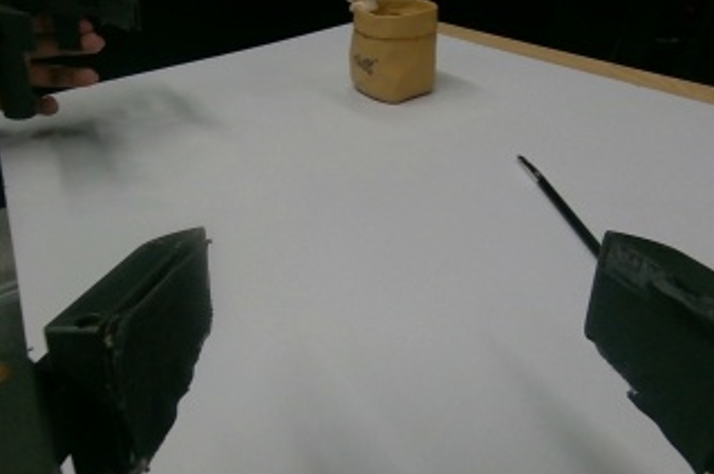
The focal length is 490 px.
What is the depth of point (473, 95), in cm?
44.4
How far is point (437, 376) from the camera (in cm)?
20.3
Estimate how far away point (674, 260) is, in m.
0.076
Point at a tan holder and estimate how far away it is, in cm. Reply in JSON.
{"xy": [392, 52], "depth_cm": 41.6}
